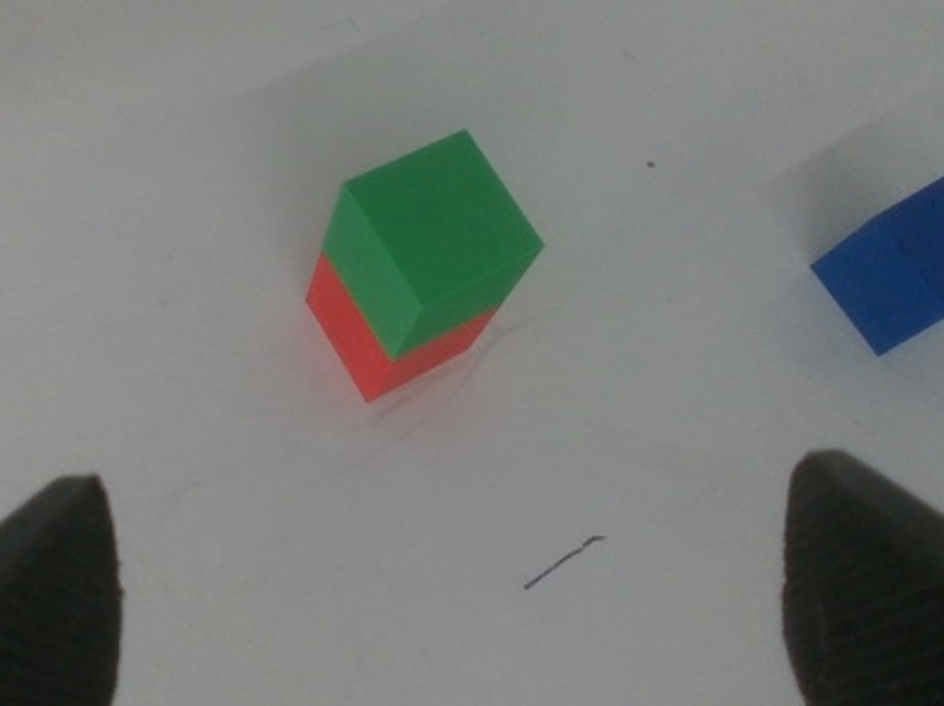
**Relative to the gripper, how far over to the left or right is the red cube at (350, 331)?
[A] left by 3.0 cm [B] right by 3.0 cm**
[A]

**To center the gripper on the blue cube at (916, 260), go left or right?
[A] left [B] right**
[B]

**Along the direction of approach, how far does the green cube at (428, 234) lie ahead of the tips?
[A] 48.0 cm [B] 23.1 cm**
[B]

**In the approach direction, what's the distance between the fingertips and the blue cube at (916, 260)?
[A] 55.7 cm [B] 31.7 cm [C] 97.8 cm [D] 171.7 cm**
[B]

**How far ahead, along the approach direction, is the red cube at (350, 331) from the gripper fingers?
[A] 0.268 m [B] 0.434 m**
[A]

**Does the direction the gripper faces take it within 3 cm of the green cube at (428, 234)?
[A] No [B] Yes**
[A]

